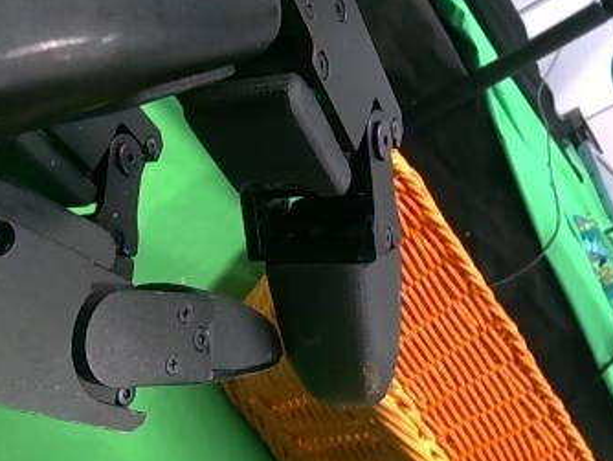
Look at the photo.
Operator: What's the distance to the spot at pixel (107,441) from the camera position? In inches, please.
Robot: The spot at pixel (107,441) sits about 10.3 inches away.
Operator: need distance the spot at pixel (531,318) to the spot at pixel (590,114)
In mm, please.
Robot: Around 949 millimetres, point to point.
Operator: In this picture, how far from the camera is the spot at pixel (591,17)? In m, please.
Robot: About 0.726 metres from the camera.
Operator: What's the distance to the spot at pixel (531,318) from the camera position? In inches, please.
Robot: Somewhere near 35.1 inches.
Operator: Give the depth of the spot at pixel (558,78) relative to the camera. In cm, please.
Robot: Approximately 164.6 centimetres.
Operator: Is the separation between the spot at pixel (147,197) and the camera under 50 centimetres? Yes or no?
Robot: yes
